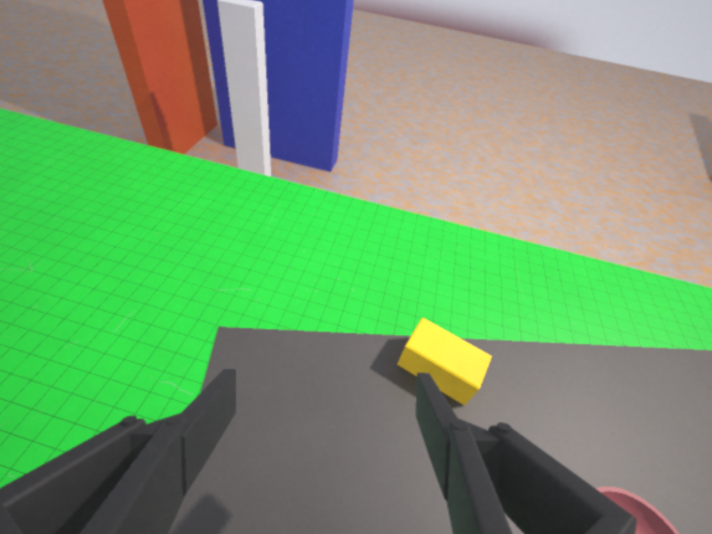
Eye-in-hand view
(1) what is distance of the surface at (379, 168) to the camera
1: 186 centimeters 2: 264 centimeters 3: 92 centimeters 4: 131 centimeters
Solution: 1
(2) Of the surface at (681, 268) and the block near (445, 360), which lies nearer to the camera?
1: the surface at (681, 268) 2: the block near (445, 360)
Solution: 2
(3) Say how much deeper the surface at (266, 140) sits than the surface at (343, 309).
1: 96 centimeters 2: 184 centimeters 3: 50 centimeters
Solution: 1
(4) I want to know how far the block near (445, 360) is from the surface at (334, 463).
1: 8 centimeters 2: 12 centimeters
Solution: 2
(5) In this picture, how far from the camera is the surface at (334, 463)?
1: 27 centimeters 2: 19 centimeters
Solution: 1
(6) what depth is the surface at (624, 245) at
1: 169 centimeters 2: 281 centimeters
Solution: 1
